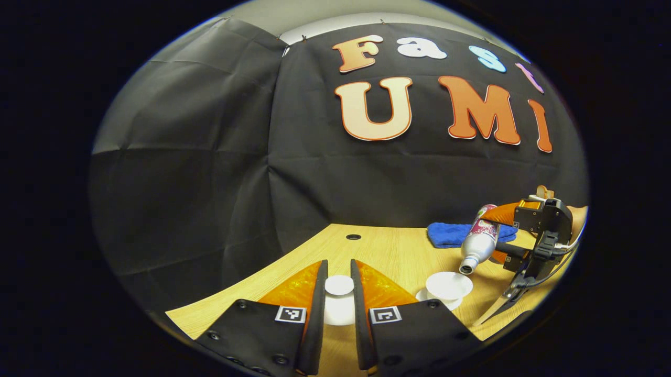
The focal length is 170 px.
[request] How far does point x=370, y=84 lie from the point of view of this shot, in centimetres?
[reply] That's 56.0 centimetres.
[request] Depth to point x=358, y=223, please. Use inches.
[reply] Roughly 28.1 inches.
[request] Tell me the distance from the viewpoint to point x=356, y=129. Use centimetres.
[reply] Around 62.9 centimetres.
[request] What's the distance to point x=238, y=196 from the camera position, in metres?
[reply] Approximately 0.553 metres.
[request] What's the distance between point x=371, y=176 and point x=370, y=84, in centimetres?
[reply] Best guess: 45.3 centimetres.
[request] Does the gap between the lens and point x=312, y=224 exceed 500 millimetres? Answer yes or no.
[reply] yes
